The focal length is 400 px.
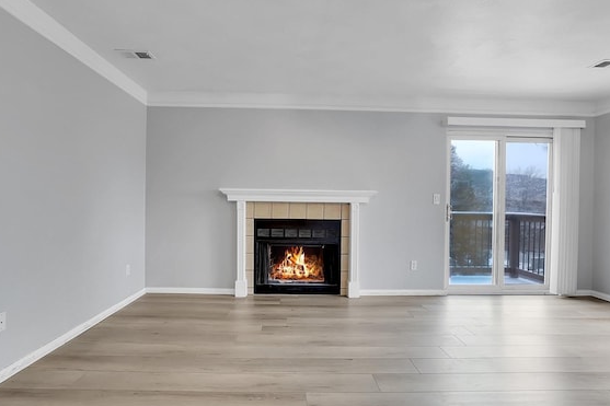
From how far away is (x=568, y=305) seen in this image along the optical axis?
4.42 m

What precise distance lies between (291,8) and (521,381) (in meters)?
2.75

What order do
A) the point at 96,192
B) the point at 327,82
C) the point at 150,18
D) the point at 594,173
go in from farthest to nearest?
1. the point at 594,173
2. the point at 327,82
3. the point at 96,192
4. the point at 150,18

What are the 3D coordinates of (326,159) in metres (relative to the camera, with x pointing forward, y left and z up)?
(4.79, -0.26, 0.52)

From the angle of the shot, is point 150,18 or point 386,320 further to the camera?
point 386,320

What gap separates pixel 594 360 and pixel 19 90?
13.9 ft

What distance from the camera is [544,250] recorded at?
5.08 metres

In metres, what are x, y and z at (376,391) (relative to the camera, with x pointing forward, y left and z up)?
(2.25, -0.41, -1.08)

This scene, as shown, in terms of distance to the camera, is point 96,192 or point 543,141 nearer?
point 96,192

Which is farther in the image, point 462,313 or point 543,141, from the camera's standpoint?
point 543,141

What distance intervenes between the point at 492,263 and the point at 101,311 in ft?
14.6

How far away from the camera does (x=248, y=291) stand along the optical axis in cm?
469

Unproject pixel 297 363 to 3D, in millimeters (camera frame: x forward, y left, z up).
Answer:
(2630, 52, -1076)

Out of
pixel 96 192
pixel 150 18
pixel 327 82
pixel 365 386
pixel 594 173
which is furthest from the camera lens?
pixel 594 173

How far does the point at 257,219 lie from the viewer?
474cm

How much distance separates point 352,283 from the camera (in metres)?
4.71

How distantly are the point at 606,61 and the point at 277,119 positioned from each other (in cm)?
321

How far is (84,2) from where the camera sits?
2.55 m

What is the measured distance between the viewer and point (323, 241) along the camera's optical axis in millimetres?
4817

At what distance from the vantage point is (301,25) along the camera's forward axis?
285 centimetres

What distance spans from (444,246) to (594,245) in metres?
1.89

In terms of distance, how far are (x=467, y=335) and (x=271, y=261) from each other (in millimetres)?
2395

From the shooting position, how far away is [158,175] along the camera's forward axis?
4.70 m
